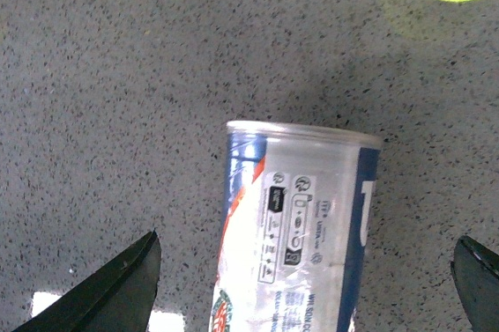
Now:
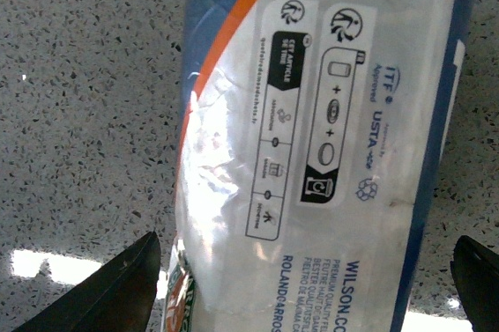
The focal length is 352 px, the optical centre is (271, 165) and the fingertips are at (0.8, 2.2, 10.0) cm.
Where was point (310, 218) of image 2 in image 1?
[289, 272]
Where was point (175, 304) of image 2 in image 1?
[219, 320]
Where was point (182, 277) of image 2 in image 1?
[222, 304]
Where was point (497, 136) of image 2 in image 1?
[422, 214]
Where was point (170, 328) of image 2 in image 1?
out of view
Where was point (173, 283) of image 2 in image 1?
[216, 309]
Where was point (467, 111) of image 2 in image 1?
[401, 198]
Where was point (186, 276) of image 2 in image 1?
[226, 303]
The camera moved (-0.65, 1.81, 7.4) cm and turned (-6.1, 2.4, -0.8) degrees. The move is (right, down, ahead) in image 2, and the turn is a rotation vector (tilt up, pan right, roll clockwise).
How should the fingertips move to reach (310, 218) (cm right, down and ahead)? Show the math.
Same point in image 1: (289, 272)
Lens distortion: small
With the camera's turn undone = (289, 272) rotated by (6.1, -2.4, 0.8) degrees = (273, 232)
Shift in x = 273 - 310 = -37 px
Pixels from centre = 273 - 271 = 2 px
Depth = (focal length · move right - pixels from centre · move ahead) / shift = (352 · (-0.65) - 2 · 7.4) / (-37) = (-228.8 - 14.8) / (-37) = -243.6 / (-37) = 6.6 cm
Right of the camera = (x - centre x) · depth / focal length = (310 - 271) · 6.6 / 352 = 0.7 cm
Down from the camera = (y - centre y) · depth / focal length = (218 - 165) · 6.6 / 352 = 1.0 cm
Offset = (right, down, depth) - fingertips = (0.7, 1.0, 6.6) - (0.8, 2.2, 10.0) = (-0.1, -1.2, -3.4) cm
Between the fingers? no
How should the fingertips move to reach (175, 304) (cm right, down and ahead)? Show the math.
Same point in image 1: (219, 320)
Lens distortion: small
With the camera's turn undone = (219, 320) rotated by (6.1, -2.4, 0.8) degrees = (204, 277)
Shift in x = 204 - 175 = 29 px
Pixels from centre = 204 - 271 = -67 px
Depth = (focal length · move right - pixels from centre · move ahead) / shift = (352 · (-0.65) - (-67) · 7.4) / 29 = (-228.8 - (-495.8)) / 29 = 267 / 29 = 9.2 cm
Right of the camera = (x - centre x) · depth / focal length = (175 - 271) · 9.2 / 352 = -2.5 cm
Down from the camera = (y - centre y) · depth / focal length = (304 - 165) · 9.2 / 352 = 3.6 cm
Offset = (right, down, depth) - fingertips = (-2.5, 3.6, 9.2) - (0.8, 2.2, 10.0) = (-3.3, 1.4, -0.8) cm
Between the fingers? maybe
